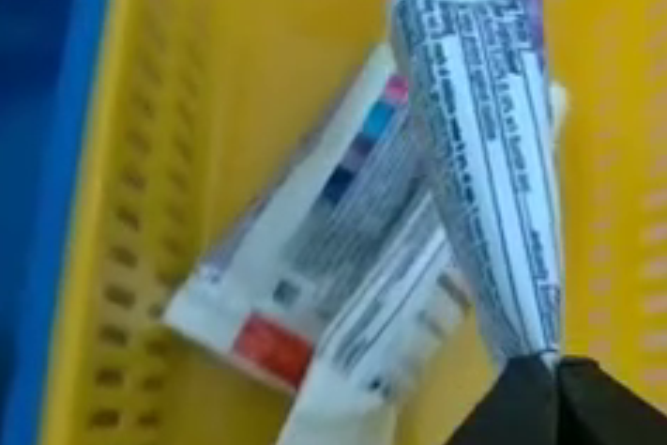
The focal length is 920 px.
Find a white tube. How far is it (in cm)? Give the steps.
Pixel: (462, 12)
Edges: (420, 128), (546, 96)
Size in the image = sqrt((546 - 420)^2 + (128 - 96)^2) = 130 px
Real size: about 1.8 cm
Depth = focal length * real size / size in the image = 920 * 1.8 / 130 = 12.7 cm
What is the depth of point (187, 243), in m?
0.20
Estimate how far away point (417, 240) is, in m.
0.19
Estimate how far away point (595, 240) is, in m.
0.21
